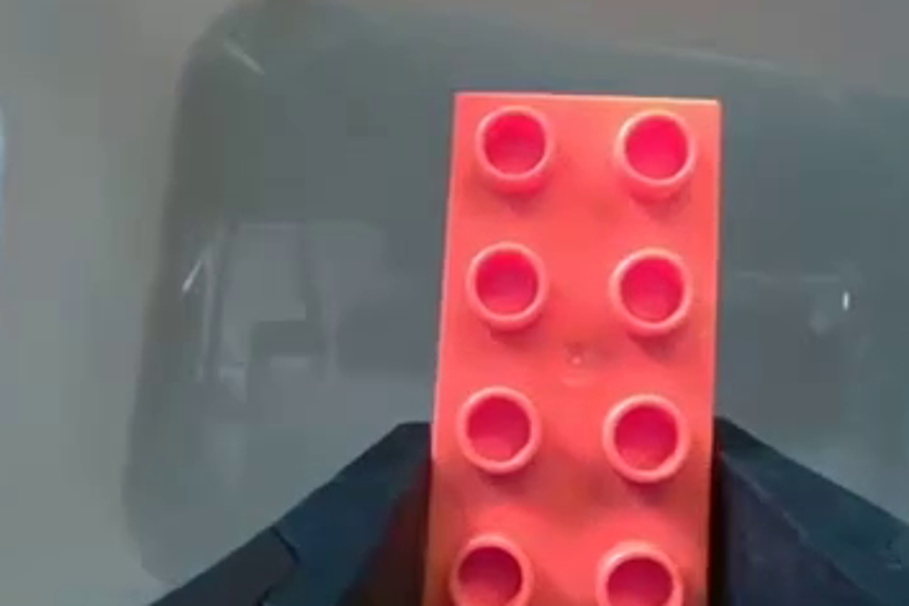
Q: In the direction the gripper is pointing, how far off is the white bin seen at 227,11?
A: 3.0 in
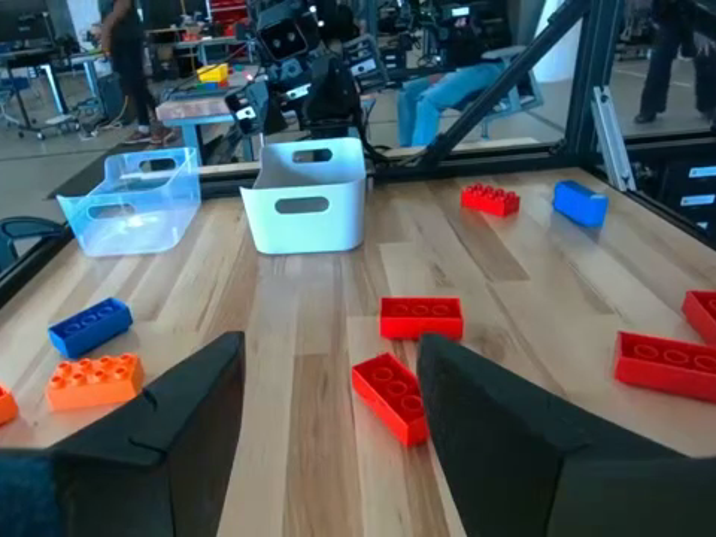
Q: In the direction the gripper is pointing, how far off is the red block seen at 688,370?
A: 6.5 in
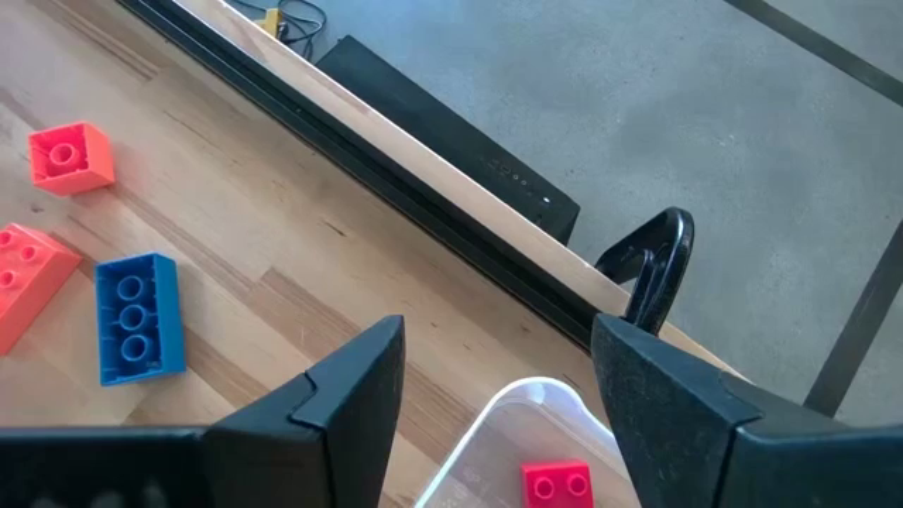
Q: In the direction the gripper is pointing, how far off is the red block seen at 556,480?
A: 2.9 in
